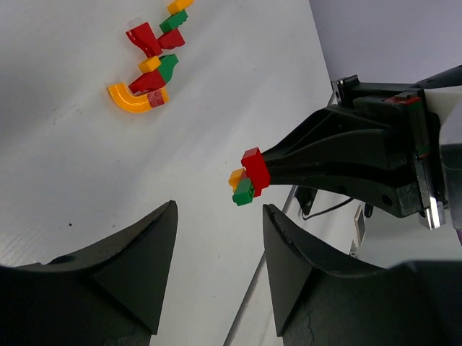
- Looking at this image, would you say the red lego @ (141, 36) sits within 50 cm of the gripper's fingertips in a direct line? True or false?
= True
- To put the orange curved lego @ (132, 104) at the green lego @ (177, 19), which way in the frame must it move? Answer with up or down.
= up
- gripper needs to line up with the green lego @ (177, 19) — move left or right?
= left
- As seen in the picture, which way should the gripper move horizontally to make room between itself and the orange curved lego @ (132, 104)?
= right
